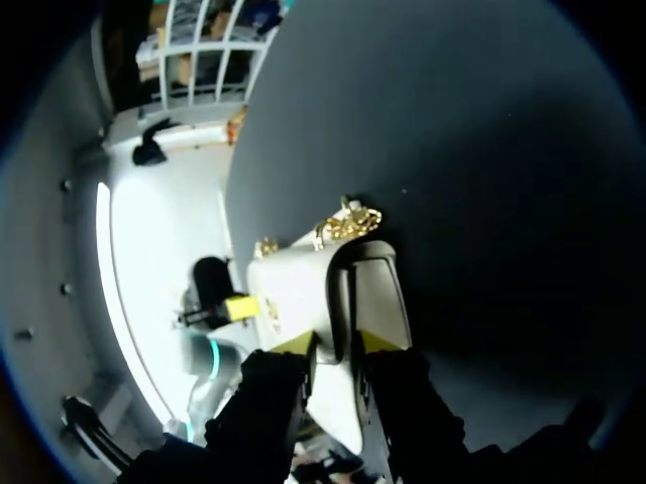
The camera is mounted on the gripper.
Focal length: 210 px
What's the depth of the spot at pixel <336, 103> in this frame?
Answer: It's roughly 4.9 inches from the lens.
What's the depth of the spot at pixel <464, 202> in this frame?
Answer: It's roughly 2.9 inches from the lens.
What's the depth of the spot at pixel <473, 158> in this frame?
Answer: It's roughly 2.6 inches from the lens.
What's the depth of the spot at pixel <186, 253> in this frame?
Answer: It's roughly 82.4 inches from the lens.
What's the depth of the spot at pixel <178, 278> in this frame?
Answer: It's roughly 78.5 inches from the lens.
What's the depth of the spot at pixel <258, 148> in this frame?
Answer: It's roughly 11.5 inches from the lens.
